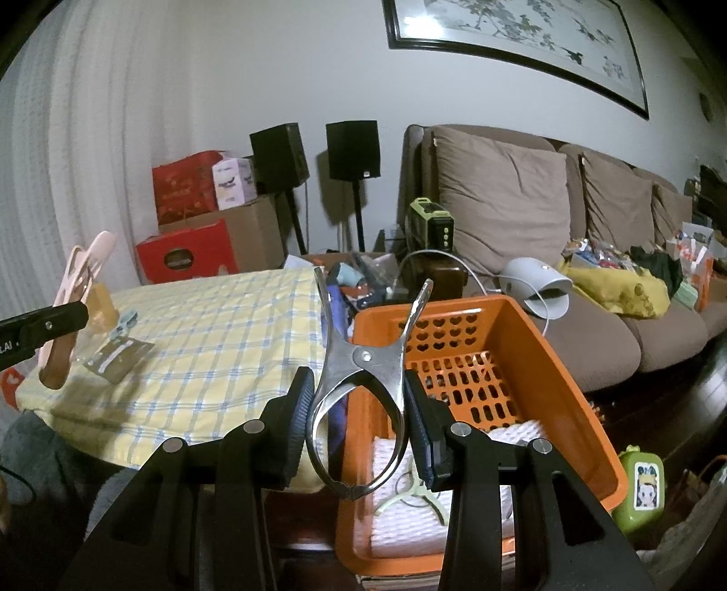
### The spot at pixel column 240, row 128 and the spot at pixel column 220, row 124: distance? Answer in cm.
approx 10.5 cm

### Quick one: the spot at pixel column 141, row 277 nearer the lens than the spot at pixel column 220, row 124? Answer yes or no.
yes

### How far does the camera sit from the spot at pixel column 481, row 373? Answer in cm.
It's roughly 36.3 cm from the lens.

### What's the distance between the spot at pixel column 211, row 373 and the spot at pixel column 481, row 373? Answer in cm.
Estimated: 34.7 cm.

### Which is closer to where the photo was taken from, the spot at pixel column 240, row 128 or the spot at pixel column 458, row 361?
The spot at pixel column 458, row 361, it seems.

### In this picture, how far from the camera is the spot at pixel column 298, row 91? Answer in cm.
About 89.8 cm from the camera.

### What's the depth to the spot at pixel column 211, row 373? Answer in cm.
About 26.1 cm from the camera.

